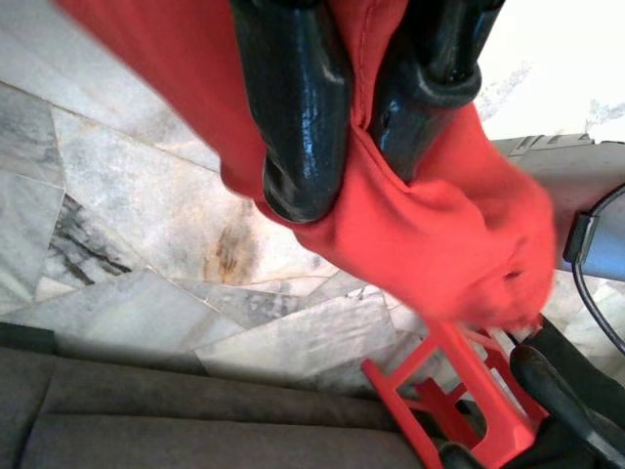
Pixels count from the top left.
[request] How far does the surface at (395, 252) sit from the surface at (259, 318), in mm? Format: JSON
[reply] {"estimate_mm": 958}
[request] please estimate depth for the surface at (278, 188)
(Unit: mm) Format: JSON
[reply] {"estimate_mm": 78}
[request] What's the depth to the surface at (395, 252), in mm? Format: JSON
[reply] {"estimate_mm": 83}
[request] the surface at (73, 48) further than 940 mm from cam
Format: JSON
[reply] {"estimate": false}
